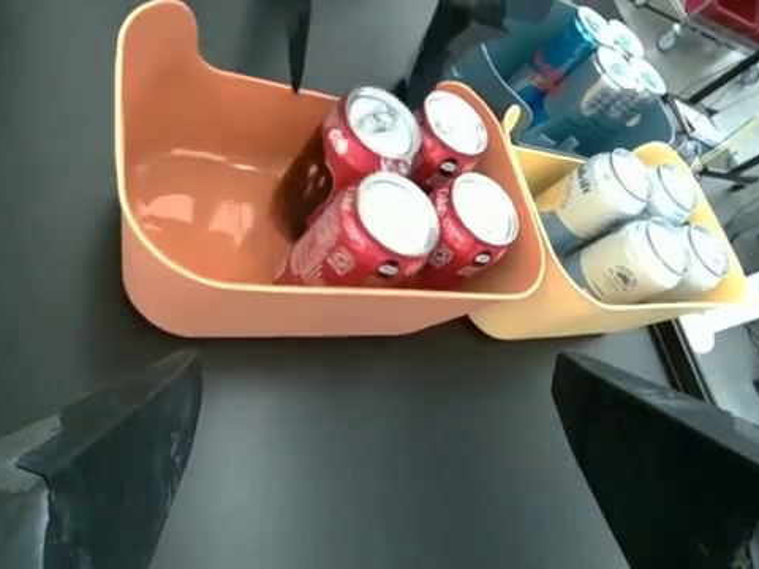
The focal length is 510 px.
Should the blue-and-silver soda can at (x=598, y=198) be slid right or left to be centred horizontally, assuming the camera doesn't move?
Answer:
left
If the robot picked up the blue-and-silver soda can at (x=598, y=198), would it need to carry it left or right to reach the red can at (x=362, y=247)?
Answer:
left
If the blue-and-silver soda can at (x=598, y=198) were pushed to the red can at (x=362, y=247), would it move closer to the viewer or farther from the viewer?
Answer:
closer
